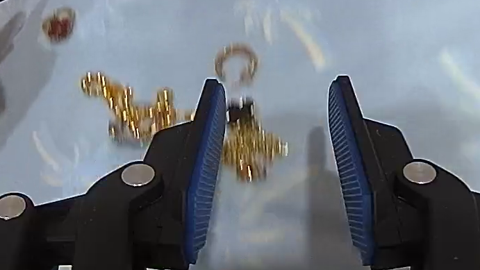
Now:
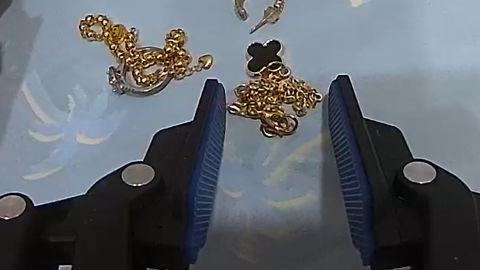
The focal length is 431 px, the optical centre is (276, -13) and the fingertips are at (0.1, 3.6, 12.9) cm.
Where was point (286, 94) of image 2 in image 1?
[258, 146]
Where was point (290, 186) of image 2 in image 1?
[263, 224]
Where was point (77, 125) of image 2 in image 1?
[82, 170]
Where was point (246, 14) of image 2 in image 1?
[224, 76]
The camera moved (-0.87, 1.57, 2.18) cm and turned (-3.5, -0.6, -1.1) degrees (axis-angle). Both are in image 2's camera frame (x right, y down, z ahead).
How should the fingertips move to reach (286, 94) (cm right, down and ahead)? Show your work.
Same point in image 1: (258, 146)
Lens distortion: small
Corrected for the turn = (258, 146) rotated by (3.5, 0.6, 1.1) degrees = (260, 116)
Shift in x = 260 - 286 = -26 px
Pixels from centre = 260 - 276 = -16 px
Depth = (focal length · move right - pixels from centre · move ahead) / shift = (431 · (-0.87) - (-16) · 2.18) / (-26) = (-374.97 - (-34.88)) / (-26) = -340.09 / (-26) = 13.1 cm
Right of the camera = (x - centre x) · depth / focal length = (286 - 276) · 13.1 / 431 = 0.3 cm
Down from the camera = (y - centre y) · depth / focal length = (94 - (-13)) · 13.1 / 431 = 3.3 cm
From the fingertips = (right, down, depth) - fingertips = (0.3, 3.3, 13.1) - (0.1, 3.6, 12.9) = (0.2, -0.3, 0.2) cm
Would the fingertips close on that exact spot? yes
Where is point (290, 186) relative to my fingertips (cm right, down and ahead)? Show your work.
Same point in image 1: (263, 224)
Lens distortion: too large to triangulate
Depth by eye ≈ 11.3 cm
Right of the camera ≈ 0.4 cm
Down from the camera ≈ 5.7 cm
From the fingertips = (right, down, depth) - fingertips = (0.4, 5.7, 11.3) - (0.1, 3.6, 12.9) = (0.3, 2.1, -1.6) cm
Would the fingertips close on that exact spot? maybe
